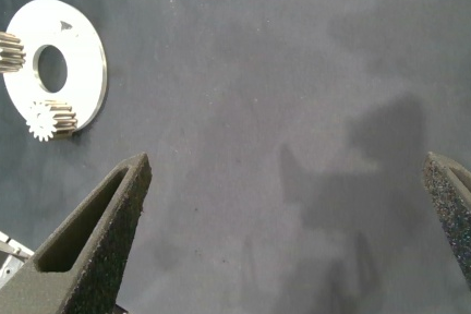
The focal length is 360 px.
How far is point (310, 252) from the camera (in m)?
0.327
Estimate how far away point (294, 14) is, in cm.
29.2
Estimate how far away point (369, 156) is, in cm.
29.4
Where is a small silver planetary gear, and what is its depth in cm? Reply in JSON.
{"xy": [48, 23], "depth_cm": 36.3}
